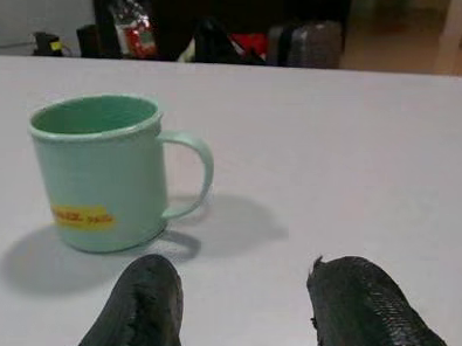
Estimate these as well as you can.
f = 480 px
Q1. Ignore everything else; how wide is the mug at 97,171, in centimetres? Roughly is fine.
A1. 9 centimetres.

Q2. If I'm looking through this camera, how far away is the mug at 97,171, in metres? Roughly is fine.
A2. 0.26 metres.

